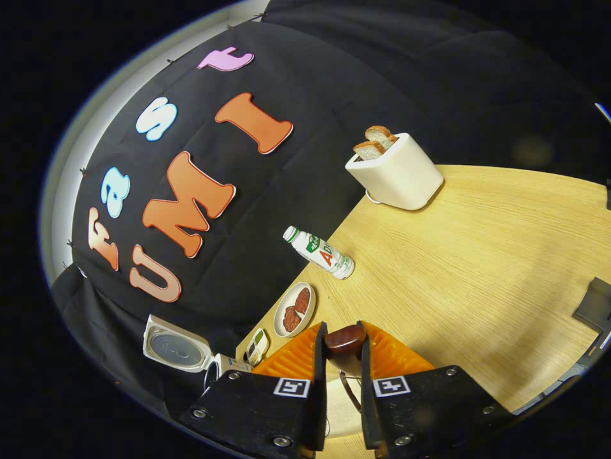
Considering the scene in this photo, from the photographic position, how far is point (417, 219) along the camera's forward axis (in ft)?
1.254

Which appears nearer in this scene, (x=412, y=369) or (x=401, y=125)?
(x=412, y=369)

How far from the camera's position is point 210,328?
94.4cm

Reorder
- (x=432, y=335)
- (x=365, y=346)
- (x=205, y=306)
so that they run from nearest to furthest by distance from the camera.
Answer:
(x=365, y=346) → (x=432, y=335) → (x=205, y=306)

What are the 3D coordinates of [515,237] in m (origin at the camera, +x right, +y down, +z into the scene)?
(0.283, 0.010, 0.169)

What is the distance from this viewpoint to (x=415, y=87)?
1.800 feet

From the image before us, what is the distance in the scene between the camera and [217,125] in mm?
604

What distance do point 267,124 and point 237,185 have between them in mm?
266

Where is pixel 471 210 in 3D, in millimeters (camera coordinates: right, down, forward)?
(284, -40, 267)

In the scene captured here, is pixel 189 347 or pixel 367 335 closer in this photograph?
pixel 367 335

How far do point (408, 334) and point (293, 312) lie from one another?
1.270ft

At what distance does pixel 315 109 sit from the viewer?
0.634m

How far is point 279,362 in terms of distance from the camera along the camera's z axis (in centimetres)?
8.8

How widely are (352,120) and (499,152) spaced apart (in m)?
0.621

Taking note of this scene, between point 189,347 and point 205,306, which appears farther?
point 205,306

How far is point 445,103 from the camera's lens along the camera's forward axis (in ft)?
1.675

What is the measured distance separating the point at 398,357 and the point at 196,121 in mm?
869

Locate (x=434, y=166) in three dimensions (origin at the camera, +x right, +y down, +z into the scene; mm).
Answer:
(261, -154, 346)

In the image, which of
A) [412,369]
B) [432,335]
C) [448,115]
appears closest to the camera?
[412,369]

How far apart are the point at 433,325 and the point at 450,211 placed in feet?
0.784

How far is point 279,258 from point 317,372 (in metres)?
0.720

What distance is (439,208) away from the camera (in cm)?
34.4

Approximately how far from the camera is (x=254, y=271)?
31.08 inches
